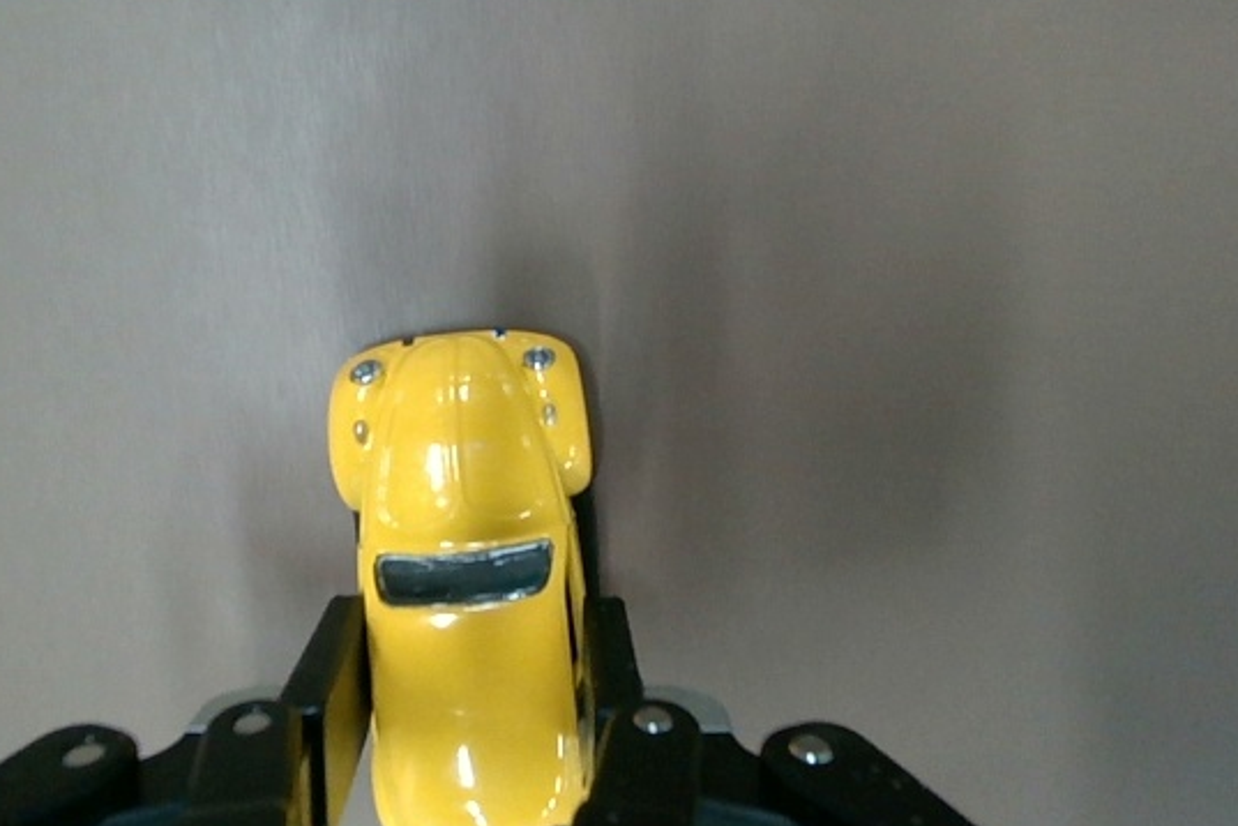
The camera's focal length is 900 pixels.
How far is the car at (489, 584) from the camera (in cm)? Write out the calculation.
True span ≈ 3.7 cm
Endpoints: (364, 600), (583, 573)
Span in pixels = √((583 − 364)² + (600 − 573)²) = 221 px
Distance from the camera = focal length × true span / span in pixels = 900 × 3.7 / 221 = 15.1 cm
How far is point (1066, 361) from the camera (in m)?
0.175
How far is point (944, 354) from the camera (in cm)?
17.5
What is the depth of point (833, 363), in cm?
17.4
